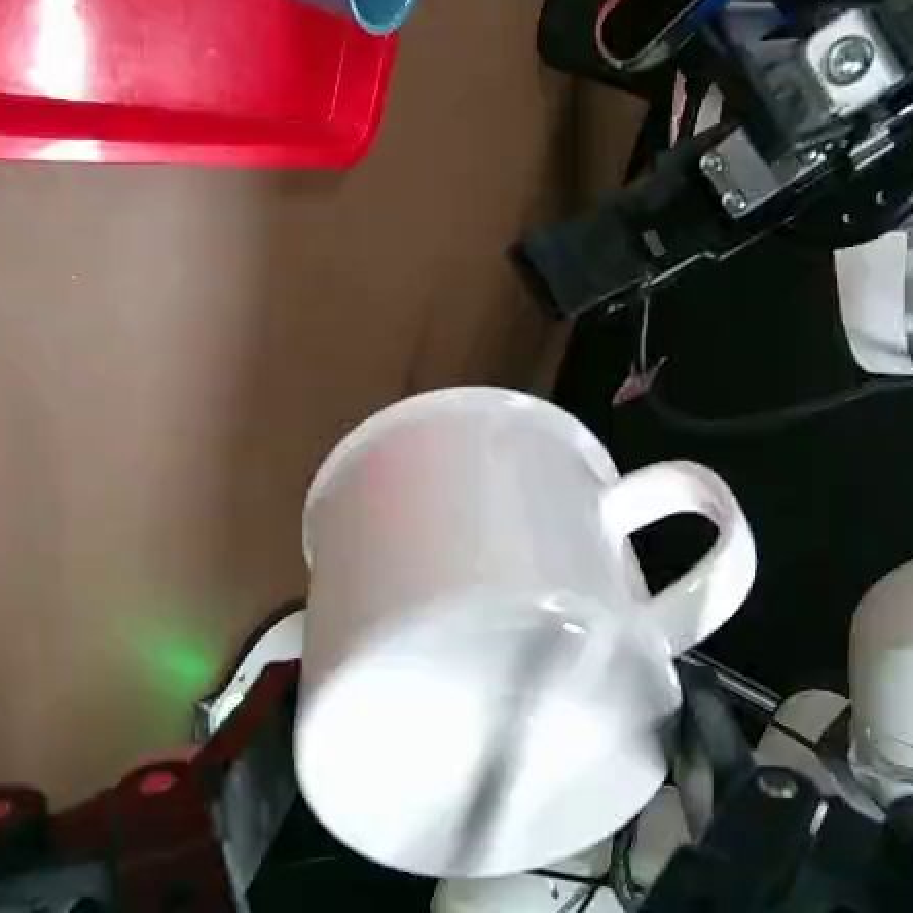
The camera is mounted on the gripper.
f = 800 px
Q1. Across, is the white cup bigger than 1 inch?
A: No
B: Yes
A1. B

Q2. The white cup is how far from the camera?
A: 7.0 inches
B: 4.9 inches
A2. B

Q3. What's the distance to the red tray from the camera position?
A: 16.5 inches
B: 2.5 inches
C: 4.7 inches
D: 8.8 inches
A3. A

